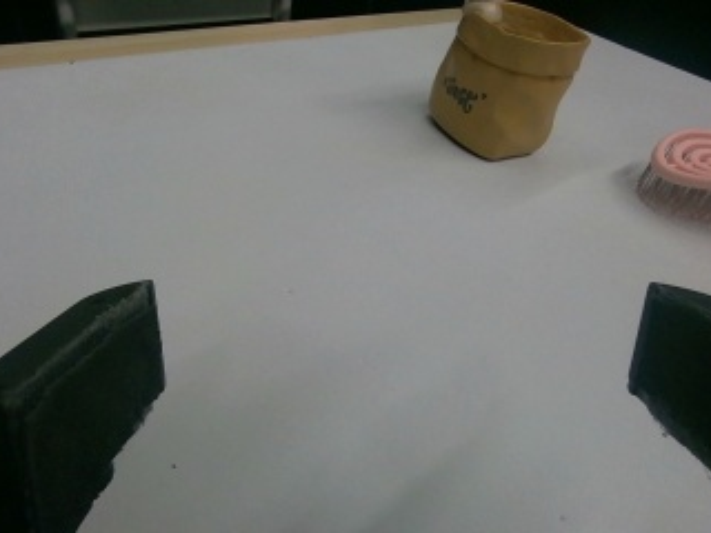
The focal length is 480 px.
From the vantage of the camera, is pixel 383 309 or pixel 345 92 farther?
pixel 345 92

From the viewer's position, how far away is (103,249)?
0.206 metres

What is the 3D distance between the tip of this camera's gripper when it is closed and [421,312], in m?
0.099

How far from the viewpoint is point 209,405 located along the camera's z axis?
0.162 m

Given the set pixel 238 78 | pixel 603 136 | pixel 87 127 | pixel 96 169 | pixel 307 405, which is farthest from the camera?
pixel 603 136

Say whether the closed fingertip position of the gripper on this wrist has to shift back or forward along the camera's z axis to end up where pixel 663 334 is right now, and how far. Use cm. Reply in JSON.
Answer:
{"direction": "back", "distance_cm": 3.5}

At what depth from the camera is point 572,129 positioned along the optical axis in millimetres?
378

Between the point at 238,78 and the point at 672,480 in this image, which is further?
the point at 238,78

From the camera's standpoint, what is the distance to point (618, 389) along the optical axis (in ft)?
0.641

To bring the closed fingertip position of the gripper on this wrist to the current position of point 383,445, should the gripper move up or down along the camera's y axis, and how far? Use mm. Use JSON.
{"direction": "down", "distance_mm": 53}

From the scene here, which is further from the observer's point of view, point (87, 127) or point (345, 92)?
point (345, 92)

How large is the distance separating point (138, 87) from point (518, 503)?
0.317 metres

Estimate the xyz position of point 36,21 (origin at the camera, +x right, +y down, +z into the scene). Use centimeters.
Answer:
(-84.5, -65.1, 126.5)

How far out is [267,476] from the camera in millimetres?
149

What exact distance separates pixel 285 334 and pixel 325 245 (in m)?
0.057

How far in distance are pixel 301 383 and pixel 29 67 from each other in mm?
291

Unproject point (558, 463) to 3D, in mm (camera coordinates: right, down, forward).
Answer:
(71, 69, 168)

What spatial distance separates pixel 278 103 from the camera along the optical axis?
330 mm

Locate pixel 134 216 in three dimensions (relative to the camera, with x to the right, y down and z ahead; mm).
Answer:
(-103, -23, 224)

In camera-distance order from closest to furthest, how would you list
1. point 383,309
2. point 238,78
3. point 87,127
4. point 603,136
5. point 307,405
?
point 307,405
point 383,309
point 87,127
point 238,78
point 603,136

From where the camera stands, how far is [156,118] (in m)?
0.290

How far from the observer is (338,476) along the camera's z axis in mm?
152

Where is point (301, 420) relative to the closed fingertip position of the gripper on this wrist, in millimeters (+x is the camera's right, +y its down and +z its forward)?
(-28, 45, 50)

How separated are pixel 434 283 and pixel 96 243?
0.151m

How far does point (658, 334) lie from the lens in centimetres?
8.0

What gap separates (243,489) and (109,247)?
0.122 metres

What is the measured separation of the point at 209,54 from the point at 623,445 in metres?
0.365
